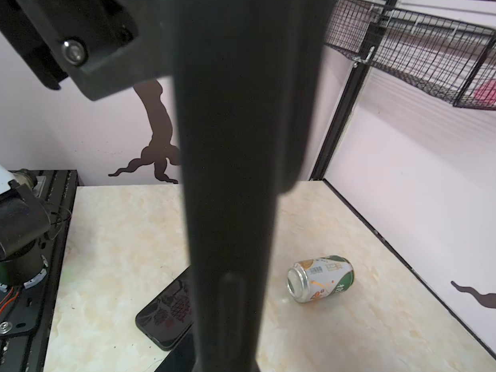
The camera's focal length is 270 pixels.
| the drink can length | 0.122 metres. |
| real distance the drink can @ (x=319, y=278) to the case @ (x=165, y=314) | 0.260 metres. |
